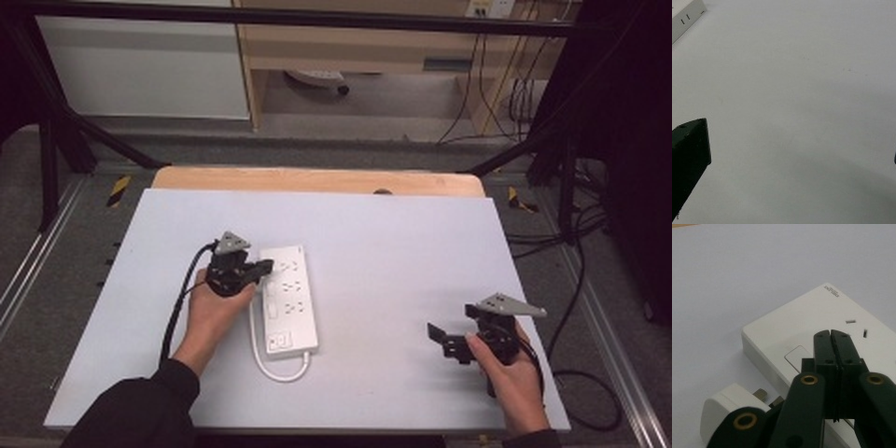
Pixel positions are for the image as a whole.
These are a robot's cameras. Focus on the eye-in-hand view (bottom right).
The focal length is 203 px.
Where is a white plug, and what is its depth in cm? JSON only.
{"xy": [723, 409], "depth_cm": 8.8}
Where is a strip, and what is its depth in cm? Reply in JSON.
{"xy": [877, 345], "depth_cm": 13.8}
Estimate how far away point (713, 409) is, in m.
0.09
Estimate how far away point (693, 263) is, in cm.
19.6
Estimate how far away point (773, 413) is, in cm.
6.2
